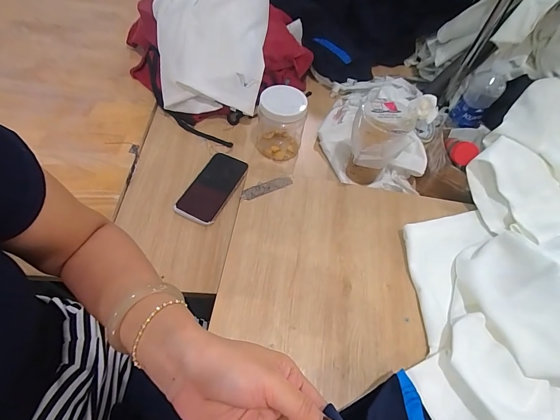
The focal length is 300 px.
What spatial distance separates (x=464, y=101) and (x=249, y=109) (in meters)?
0.459

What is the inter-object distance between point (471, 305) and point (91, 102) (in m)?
0.819

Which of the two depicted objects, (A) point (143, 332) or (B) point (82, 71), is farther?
(B) point (82, 71)

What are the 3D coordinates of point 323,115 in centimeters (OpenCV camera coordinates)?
(11.1, -24.1, 77.4)

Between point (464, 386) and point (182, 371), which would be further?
point (464, 386)

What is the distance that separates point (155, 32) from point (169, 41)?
4.9 cm

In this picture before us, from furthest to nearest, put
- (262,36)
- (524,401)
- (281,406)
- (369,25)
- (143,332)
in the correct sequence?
(369,25) > (262,36) > (524,401) > (143,332) > (281,406)

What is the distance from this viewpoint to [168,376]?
22.3 centimetres

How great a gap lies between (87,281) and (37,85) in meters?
0.599

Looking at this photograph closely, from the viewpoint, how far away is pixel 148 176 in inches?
23.28

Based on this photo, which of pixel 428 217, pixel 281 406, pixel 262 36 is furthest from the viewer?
pixel 262 36

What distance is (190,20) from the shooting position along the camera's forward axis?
0.622 metres

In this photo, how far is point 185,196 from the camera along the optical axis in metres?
0.558

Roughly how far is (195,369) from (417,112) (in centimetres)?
48.5

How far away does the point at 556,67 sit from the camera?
0.600 m

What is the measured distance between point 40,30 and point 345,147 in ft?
2.841

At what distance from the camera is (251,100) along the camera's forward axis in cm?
65.2

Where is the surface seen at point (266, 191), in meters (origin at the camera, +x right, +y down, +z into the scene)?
(-0.025, -0.034, 0.551)

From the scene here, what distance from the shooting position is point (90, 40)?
802 millimetres

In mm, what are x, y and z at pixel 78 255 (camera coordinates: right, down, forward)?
(-209, 48, 315)

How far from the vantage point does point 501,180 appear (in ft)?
1.729

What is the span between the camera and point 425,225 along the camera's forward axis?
1.731 ft
